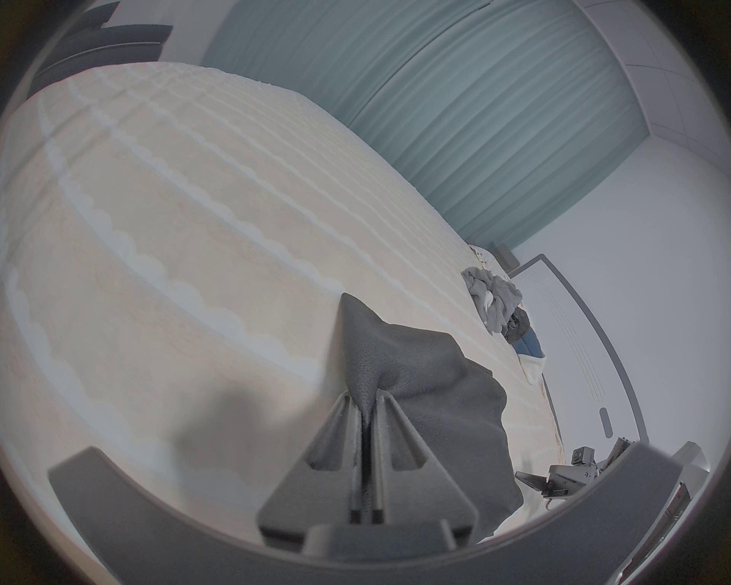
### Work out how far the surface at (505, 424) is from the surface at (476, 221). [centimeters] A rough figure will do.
159 cm.

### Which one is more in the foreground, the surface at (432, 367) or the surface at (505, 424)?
The surface at (432, 367).

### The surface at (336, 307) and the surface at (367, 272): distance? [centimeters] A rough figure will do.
7 cm.

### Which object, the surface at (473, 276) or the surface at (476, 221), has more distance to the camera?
The surface at (476, 221).

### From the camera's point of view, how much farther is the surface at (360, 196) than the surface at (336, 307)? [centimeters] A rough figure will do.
18 cm.

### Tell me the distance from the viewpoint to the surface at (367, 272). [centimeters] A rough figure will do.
22 cm.

